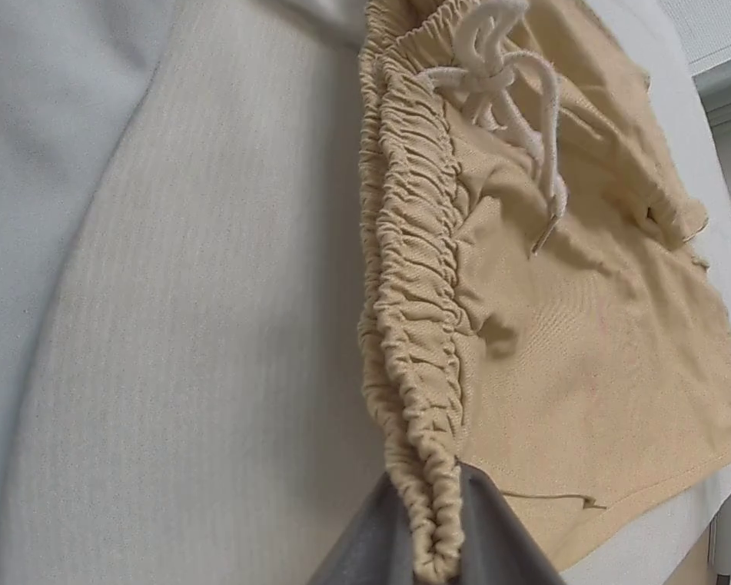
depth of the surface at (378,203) 10.5 centimeters
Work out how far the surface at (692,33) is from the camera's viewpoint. 104.5 centimeters
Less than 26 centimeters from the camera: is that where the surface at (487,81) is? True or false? True
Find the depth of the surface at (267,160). 12.3 centimeters
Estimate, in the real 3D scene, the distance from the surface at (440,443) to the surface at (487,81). 11.7 centimeters
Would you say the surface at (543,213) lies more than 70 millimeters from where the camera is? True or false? True
